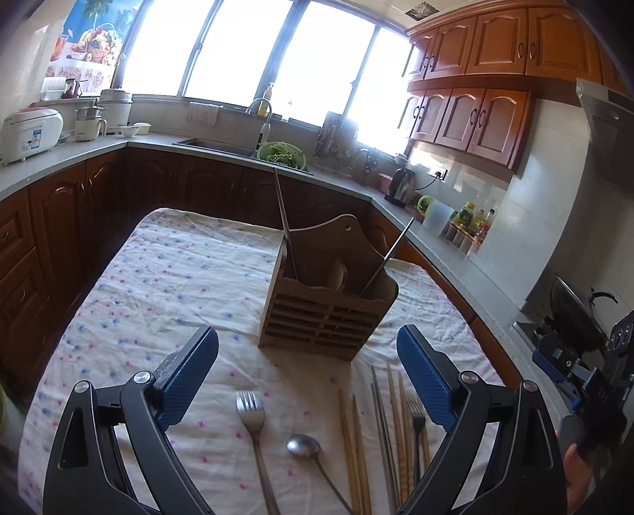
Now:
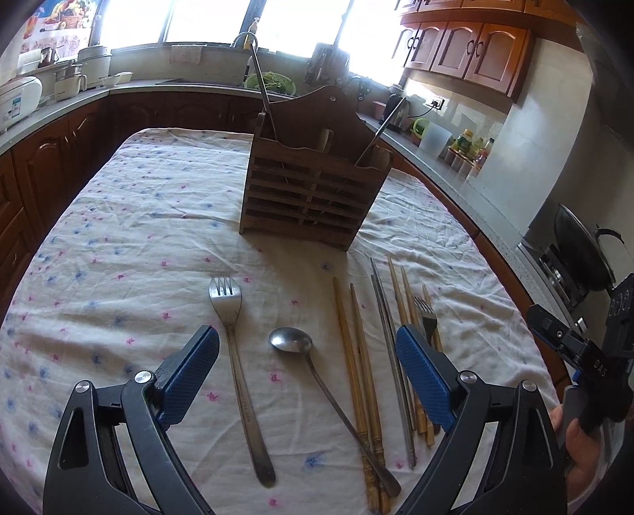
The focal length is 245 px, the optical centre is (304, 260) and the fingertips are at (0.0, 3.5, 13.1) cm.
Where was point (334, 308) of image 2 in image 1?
[338, 416]
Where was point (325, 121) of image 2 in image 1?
[339, 250]
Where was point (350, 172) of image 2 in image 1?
[359, 305]
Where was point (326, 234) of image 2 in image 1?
[333, 349]
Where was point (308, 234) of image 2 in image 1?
[318, 350]
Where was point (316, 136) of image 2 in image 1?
[330, 264]
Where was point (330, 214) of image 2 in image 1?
[339, 336]
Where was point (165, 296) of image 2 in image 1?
[199, 406]
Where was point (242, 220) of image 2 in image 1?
[261, 338]
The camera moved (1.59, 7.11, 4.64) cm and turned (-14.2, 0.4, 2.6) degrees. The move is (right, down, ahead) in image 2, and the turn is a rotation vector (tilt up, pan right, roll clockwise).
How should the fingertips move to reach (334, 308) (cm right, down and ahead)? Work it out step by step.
Match in image 1: (338, 416)
Lens distortion: too large to triangulate
Depth ≈ 23.9 cm
Right of the camera = (x − centre x) × depth / focal length = (334 − 304) × 23.9 / 245 = 2.9 cm
Down from the camera = (y − centre y) × depth / focal length = (308 − 260) × 23.9 / 245 = 4.7 cm
From the fingertips = (right, down, depth) − fingertips = (2.9, 4.7, 23.9) − (0.0, 3.5, 13.1) = (2.9, 1.2, 10.8) cm
Would the fingertips close on that exact spot? no
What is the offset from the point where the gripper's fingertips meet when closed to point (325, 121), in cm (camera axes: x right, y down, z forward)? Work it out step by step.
Match in image 1: (339, 250)
Lens distortion: too large to triangulate
Depth ≈ 25.0 cm
Right of the camera ≈ 2.3 cm
Down from the camera ≈ -16.0 cm
From the fingertips = (right, down, depth) − fingertips = (2.3, -16.0, 25.0) − (0.0, 3.5, 13.1) = (2.3, -19.5, 11.9) cm
Would the fingertips close on that exact spot? no
